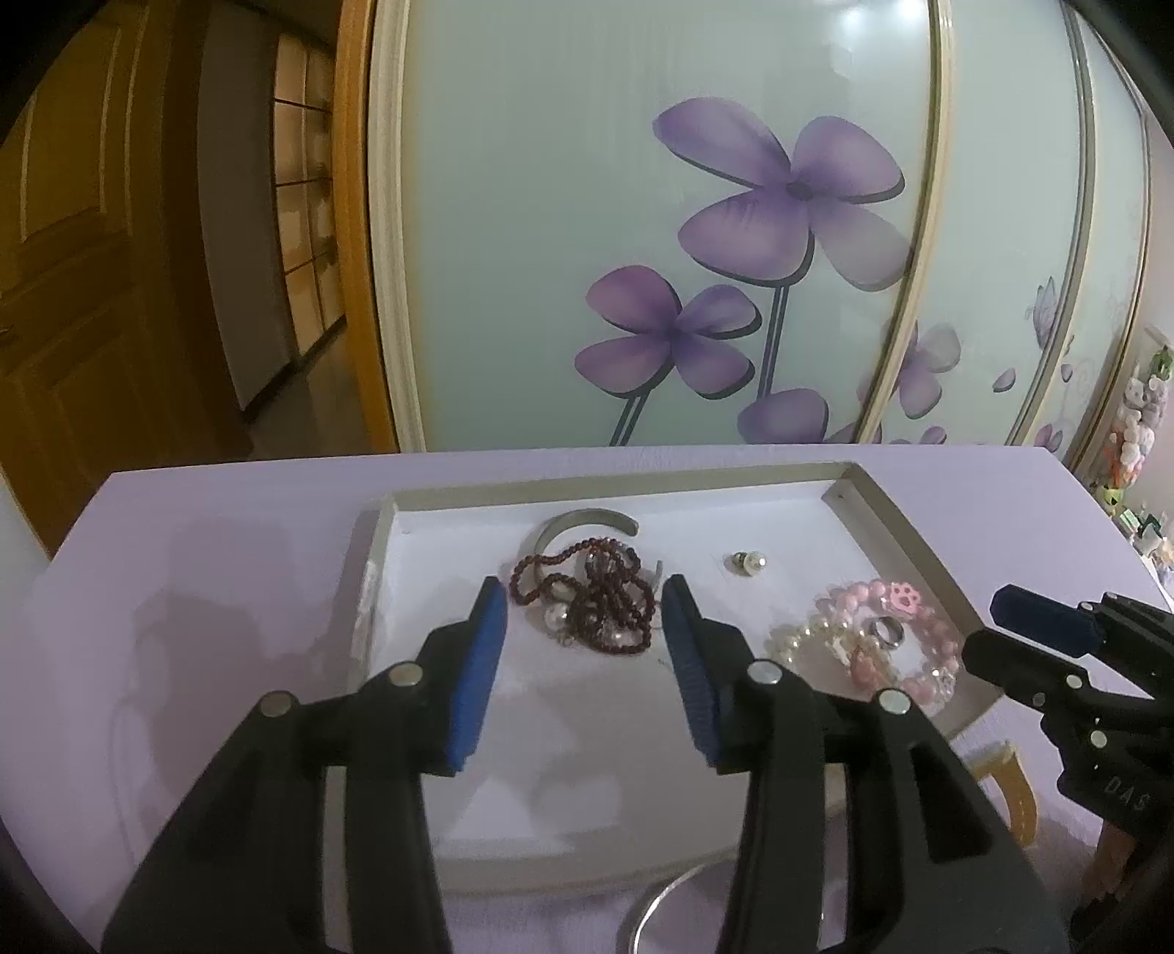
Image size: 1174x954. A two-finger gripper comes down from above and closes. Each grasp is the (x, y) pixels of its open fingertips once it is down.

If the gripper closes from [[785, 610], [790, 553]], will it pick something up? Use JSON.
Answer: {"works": false, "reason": "misses"}

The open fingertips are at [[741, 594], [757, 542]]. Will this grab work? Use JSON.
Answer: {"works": true}

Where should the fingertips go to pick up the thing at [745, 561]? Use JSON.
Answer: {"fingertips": [[739, 584], [754, 548]]}

